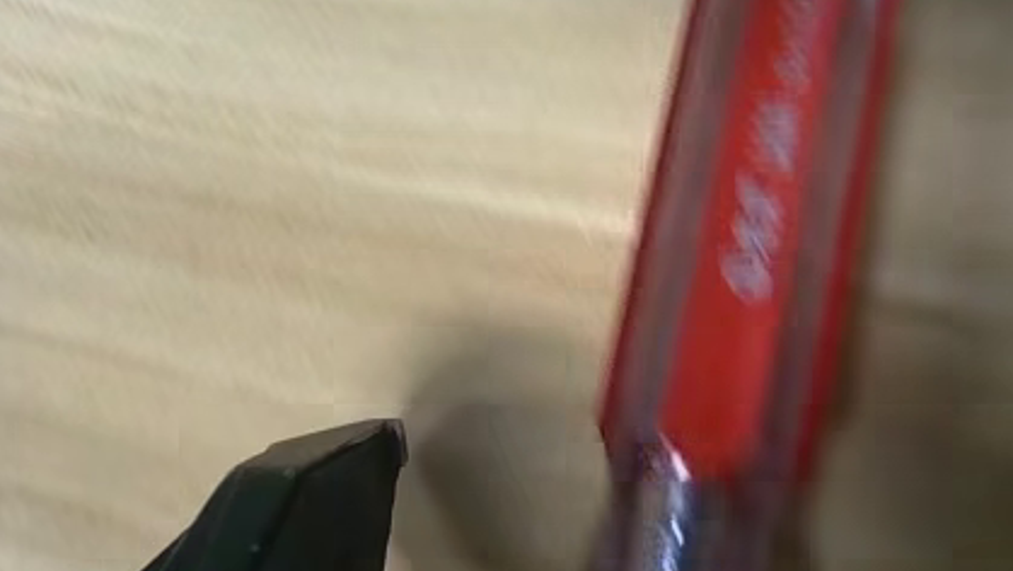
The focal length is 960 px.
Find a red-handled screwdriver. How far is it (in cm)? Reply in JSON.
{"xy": [721, 378], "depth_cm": 9.0}
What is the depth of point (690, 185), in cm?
9.5
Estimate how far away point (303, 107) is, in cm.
12.2
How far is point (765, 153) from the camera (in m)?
0.093
